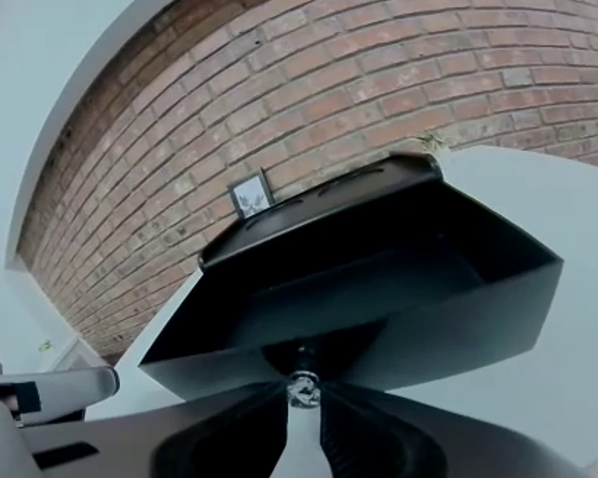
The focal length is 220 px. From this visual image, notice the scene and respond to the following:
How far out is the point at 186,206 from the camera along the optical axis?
0.653 meters

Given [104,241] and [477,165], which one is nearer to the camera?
[477,165]

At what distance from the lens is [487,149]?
0.404 meters

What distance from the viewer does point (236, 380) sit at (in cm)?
11.4

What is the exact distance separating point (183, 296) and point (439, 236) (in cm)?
44.1

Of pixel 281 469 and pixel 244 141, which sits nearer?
pixel 281 469

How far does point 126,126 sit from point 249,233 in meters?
0.683

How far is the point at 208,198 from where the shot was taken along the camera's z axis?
25.00 inches

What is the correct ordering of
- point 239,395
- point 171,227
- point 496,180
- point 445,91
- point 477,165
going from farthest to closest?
point 171,227, point 445,91, point 477,165, point 496,180, point 239,395

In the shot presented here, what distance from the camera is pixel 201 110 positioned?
0.543 metres

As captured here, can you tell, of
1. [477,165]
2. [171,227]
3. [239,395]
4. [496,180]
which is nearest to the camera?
[239,395]

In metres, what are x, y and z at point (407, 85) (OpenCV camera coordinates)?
(0.250, -0.377, 0.456)

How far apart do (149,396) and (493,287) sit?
0.964 feet

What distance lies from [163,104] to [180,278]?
1.894ft

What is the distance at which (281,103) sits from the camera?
0.516m

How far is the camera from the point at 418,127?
489 mm

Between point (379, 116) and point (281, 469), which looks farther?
point (379, 116)

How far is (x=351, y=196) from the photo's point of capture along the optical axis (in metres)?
0.189

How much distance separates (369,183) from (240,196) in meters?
0.453

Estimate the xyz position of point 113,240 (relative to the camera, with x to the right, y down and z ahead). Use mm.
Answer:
(-739, -21, 745)

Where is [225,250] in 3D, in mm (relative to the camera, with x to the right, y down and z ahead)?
(-76, 11, 225)

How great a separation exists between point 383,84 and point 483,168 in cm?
30.8

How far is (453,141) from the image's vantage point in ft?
1.581
